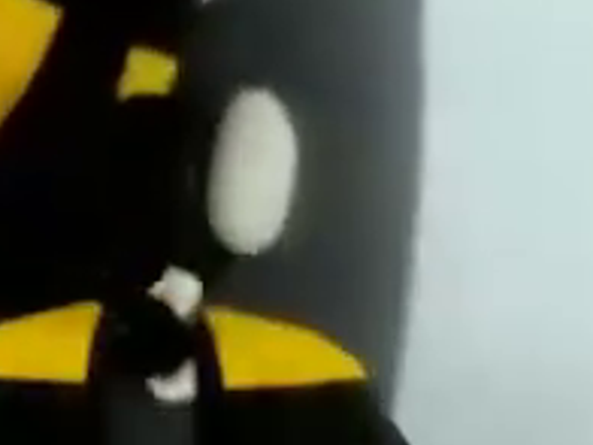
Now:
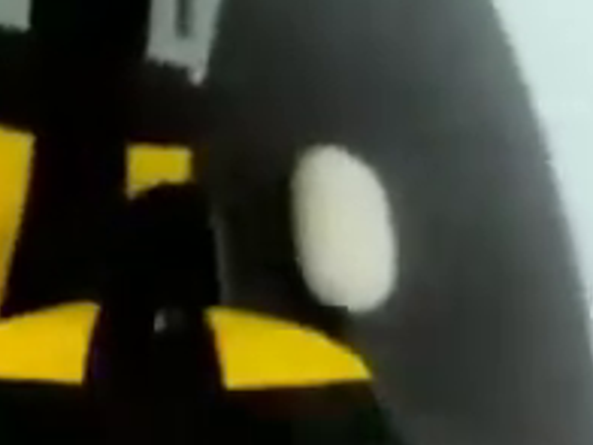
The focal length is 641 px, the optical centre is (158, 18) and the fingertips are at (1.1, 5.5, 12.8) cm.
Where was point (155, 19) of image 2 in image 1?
out of view
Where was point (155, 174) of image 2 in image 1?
[147, 81]
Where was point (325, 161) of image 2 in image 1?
[255, 105]
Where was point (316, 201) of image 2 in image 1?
[245, 144]
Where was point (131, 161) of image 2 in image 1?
[129, 62]
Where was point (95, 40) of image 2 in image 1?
out of view
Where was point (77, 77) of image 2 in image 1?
out of view
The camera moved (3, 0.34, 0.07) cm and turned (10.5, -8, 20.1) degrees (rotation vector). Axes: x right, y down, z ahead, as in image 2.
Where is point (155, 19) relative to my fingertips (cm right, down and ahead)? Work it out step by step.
Match in image 1: out of view, so can't triangulate
Depth ≈ 16.4 cm
Right of the camera = (x − centre x) × depth ÷ focal length = (155 − 158) × 16.4 ÷ 641 = -0.1 cm
Down from the camera = (y − centre y) × depth ÷ focal length = (19 − 18) × 16.4 ÷ 641 = 0.0 cm
From the fingertips = (right, down, depth) − fingertips = (-0.1, 0.0, 16.4) − (1.1, 5.5, 12.8) = (-1.2, -5.5, 3.6) cm
Would the fingertips close on that exact spot? no
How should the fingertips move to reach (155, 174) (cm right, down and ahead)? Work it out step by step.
Match in image 1: (147, 81)
Lens distortion: small
Corrected for the turn = (147, 81) rotated by (-10.5, 8, -20.1) degrees = (281, 186)
Shift in x = 281 − 155 = 126 px
Pixels from centre = 281 − 158 = 123 px
Depth = (focal length × move right − pixels from centre × move ahead) ÷ shift = (641 × 3 − 123 × 0.07) ÷ 126 = (1923 − 8.61) ÷ 126 = 1914.39 ÷ 126 = 15.2 cm
Right of the camera = (x − centre x) × depth ÷ focal length = (155 − 158) × 15.2 ÷ 641 = -0.1 cm
Down from the camera = (y − centre y) × depth ÷ focal length = (174 − 18) × 15.2 ÷ 641 = 3.7 cm
From the fingertips = (right, down, depth) − fingertips = (-0.1, 3.7, 15.2) − (1.1, 5.5, 12.8) = (-1.2, -1.8, 2.4) cm
Would the fingertips close on that exact spot? no
